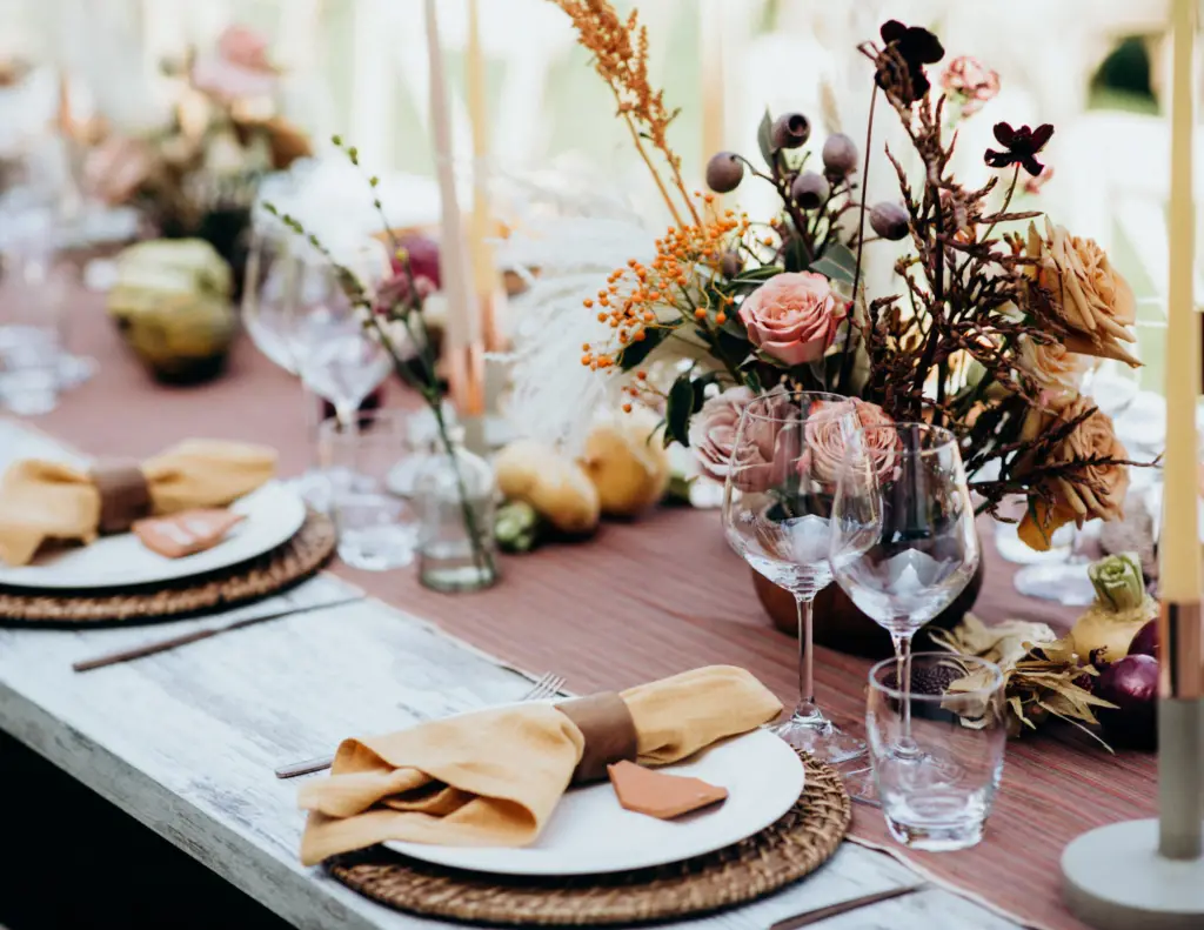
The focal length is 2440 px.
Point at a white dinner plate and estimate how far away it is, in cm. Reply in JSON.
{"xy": [642, 835], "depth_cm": 128.2}
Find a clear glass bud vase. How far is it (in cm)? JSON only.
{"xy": [455, 520], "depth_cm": 176.8}
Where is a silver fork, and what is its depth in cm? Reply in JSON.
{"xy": [323, 762], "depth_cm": 141.9}
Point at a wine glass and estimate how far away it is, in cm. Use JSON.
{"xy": [791, 527], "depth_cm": 139.9}
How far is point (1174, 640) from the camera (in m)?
1.22
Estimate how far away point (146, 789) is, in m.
1.43
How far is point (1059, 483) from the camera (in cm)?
147.6
